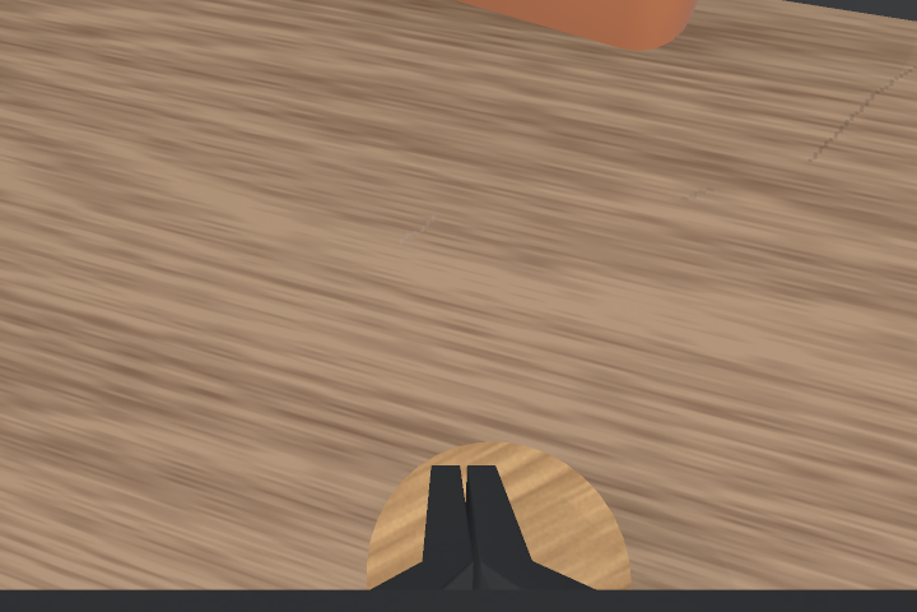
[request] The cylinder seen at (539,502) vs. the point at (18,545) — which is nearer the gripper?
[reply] cylinder seen at (539,502)
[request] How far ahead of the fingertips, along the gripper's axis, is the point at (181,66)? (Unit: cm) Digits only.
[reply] 9.7
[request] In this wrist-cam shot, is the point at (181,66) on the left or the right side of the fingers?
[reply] left
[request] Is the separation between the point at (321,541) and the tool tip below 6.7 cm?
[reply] yep
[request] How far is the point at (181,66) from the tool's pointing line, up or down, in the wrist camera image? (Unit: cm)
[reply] 6.4 up
